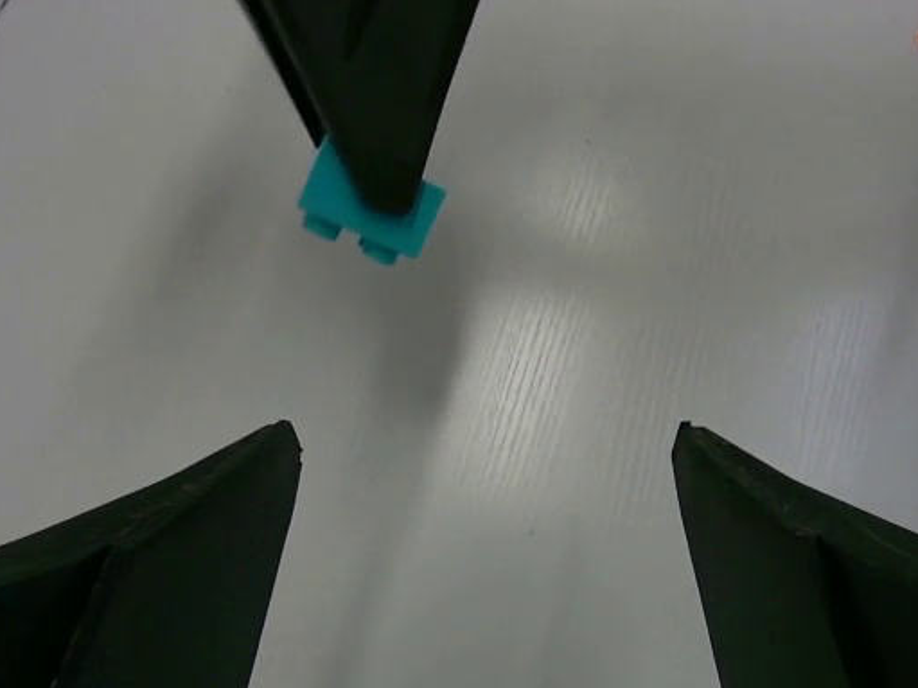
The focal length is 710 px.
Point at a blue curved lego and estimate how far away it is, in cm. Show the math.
Position in the image: (335, 209)
Opposite edges: (307, 182), (428, 233)
Span in pixels = sqrt((428 - 307)**2 + (233 - 182)**2) = 131 px
True span ~ 3.1 cm
Depth = focal length * true span / span in pixels = 710 * 3.1 / 131 = 16.8 cm
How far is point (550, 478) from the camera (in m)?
0.357
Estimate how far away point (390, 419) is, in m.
0.361
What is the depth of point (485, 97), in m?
0.403
